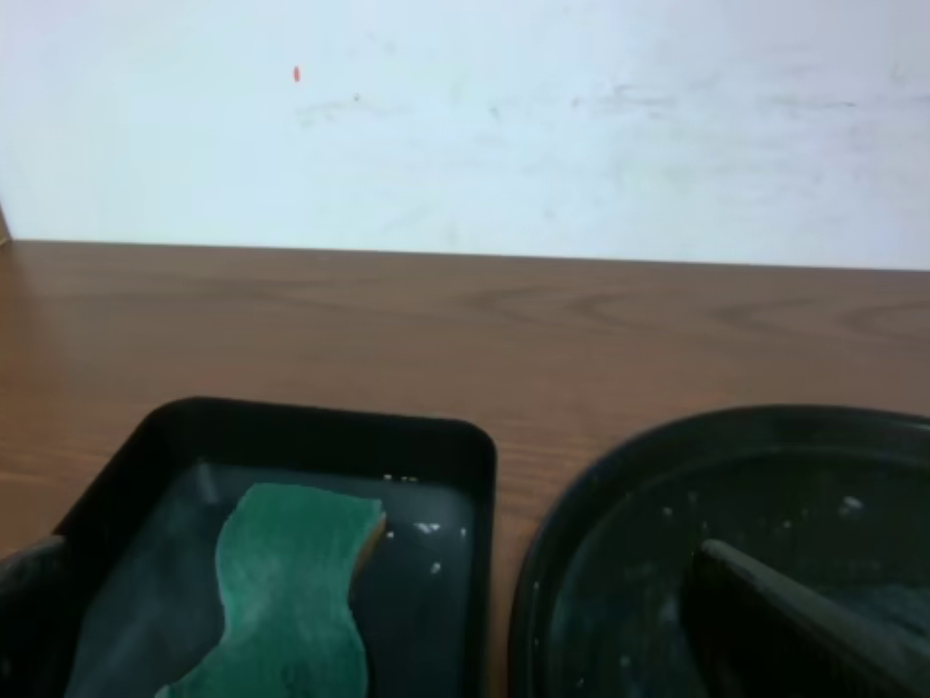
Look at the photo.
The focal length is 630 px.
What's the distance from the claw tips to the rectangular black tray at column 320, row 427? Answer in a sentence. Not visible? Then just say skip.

The rectangular black tray at column 320, row 427 is located 24.7 cm from the end effector's fingertips.

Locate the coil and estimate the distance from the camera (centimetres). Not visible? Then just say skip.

skip

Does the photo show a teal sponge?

Yes.

